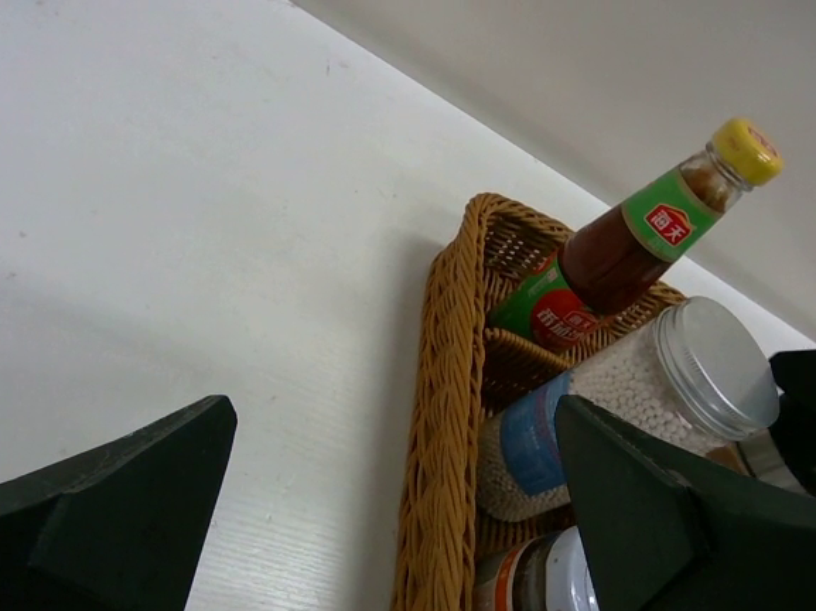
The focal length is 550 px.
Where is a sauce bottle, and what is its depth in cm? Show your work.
Position in the image: (604, 268)
Edges: (610, 210), (665, 271)
Size in the image = √((665 - 610)² + (271 - 210)²) = 82 px
Real size ≈ 4.3 cm
Depth = focal length × real size / size in the image = 550 × 4.3 / 82 = 28.8 cm
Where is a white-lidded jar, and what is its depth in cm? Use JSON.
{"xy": [689, 378], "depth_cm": 20.1}
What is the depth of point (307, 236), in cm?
34.8
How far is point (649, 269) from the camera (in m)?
0.286
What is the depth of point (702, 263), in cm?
66.7
